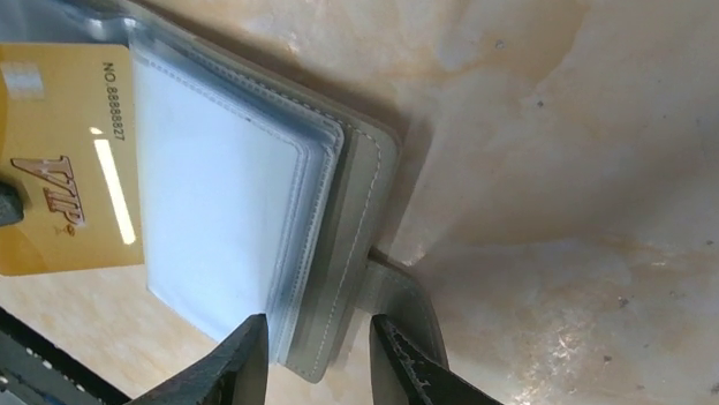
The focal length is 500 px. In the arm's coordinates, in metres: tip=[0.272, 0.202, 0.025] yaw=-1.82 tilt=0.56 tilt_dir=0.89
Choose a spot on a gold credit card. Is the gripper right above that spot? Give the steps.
Gold credit card: at (33, 136)
Going straight down, the gripper lands at: (323, 318)
Error right in the image ≈ -0.085 m
Error up in the image ≈ 0.046 m
Image right, in the arm's axes = (cos(yaw), sin(yaw)) = (cos(-1.82), sin(-1.82)) = (-0.247, -0.969)
Image up, in the arm's axes = (-sin(yaw), cos(yaw)) = (0.969, -0.247)
Move = error right × image right + error up × image up = -0.085 × (-0.247, -0.969) + 0.046 × (0.969, -0.247) = (0.066, 0.071) m
New position = tip + move = (0.272, 0.202) + (0.066, 0.071) = (0.338, 0.273) m
Length of the move = √(0.066² + 0.071²) = 0.097 m
Lined up (within 0.02 m)? 0.097 ≥ 0.02, so no
